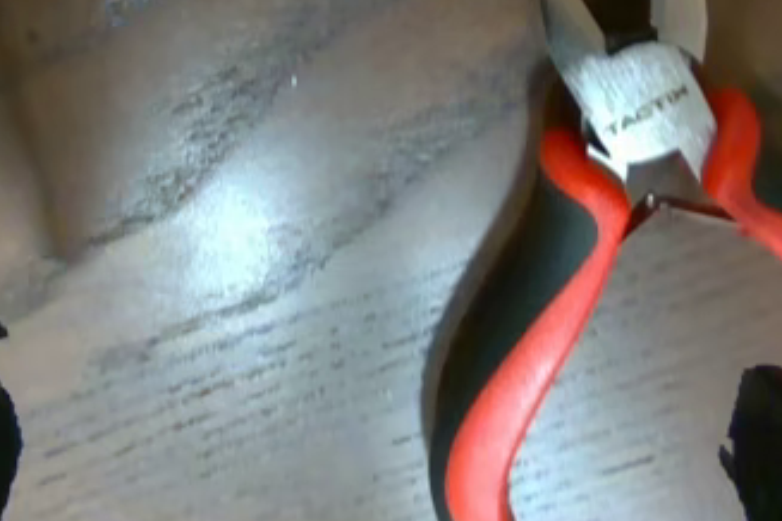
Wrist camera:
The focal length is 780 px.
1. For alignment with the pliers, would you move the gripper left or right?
right
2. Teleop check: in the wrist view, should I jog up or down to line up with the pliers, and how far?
3.7 cm up
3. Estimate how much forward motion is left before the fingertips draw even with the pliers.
about 1.1 cm
